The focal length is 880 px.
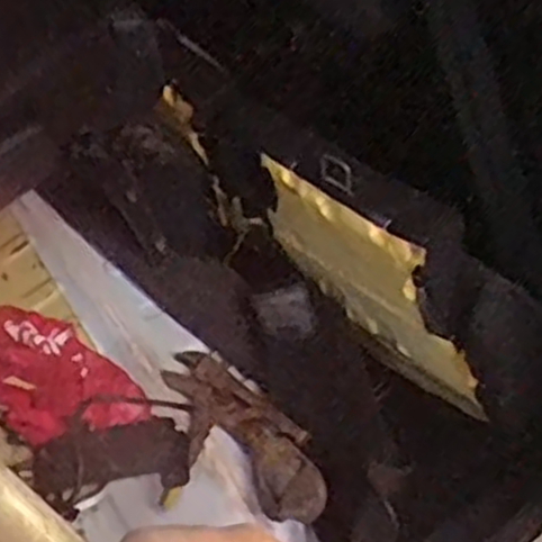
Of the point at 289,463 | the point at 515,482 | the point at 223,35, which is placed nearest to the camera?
the point at 289,463

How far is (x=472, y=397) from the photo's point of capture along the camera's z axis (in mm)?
1119

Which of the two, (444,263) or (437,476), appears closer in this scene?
(444,263)

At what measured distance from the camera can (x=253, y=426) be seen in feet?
3.403

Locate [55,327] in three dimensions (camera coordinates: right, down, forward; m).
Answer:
(-0.287, 0.076, 1.182)

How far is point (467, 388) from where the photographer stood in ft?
3.636

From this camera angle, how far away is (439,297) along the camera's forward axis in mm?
1113

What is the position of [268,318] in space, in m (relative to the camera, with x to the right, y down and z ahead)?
(-0.004, 0.061, 1.132)

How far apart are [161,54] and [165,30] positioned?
3.9 centimetres

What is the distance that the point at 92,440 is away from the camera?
3.417 ft

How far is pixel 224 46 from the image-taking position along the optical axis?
110.3cm

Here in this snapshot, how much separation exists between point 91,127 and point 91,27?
146 millimetres

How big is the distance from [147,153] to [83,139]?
0.112 meters

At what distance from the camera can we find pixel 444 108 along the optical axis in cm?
98.8

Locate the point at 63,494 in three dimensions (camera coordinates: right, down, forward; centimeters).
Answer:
(-23.8, 25.6, 101.4)

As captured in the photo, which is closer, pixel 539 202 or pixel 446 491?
pixel 539 202

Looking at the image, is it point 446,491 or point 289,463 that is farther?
point 446,491

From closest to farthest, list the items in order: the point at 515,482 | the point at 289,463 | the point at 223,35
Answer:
the point at 289,463, the point at 223,35, the point at 515,482

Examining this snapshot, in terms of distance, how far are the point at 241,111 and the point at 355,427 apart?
0.434m

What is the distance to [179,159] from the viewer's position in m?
1.209

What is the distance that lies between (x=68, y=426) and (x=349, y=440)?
0.331 meters

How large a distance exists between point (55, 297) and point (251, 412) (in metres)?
0.342

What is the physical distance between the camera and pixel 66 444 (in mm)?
1031
